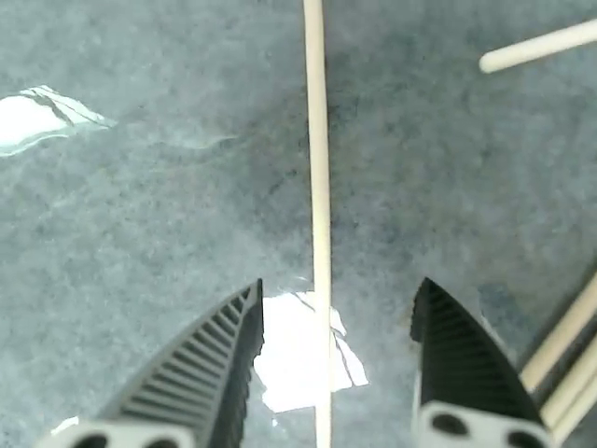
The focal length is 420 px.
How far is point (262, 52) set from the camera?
0.133 m

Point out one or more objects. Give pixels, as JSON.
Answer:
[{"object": "single chopstick", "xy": [316, 187]}]

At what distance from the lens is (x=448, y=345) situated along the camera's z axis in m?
0.094

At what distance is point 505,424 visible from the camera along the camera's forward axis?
7.2 cm

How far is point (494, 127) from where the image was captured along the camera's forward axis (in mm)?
136

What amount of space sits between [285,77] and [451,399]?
0.104 meters

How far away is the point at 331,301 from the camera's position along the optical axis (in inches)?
6.15

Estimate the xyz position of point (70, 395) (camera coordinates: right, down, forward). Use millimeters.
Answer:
(-91, 72, 175)

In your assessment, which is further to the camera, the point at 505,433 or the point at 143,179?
the point at 143,179

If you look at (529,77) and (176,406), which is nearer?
(176,406)

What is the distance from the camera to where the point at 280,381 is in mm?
160

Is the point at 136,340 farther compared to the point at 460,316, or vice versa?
the point at 136,340

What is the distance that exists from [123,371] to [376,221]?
4.59 inches

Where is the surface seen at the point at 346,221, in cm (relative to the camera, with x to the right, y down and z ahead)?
(1.9, 0.1, 14.7)

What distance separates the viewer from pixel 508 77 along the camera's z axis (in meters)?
0.131

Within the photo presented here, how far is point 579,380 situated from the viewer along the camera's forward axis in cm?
14.6

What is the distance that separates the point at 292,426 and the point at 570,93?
0.500 ft
